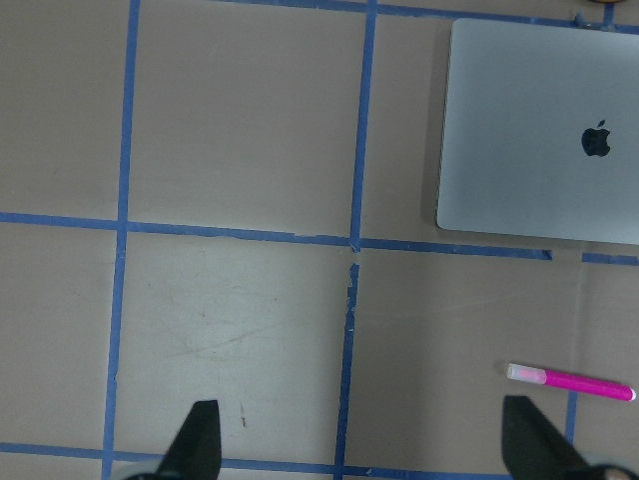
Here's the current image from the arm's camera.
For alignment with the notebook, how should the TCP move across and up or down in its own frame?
8.3 inches to the right and 4.9 inches up.
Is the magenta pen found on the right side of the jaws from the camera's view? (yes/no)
yes
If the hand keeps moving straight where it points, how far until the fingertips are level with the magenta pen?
Roughly 12.1 inches ahead of the tips.
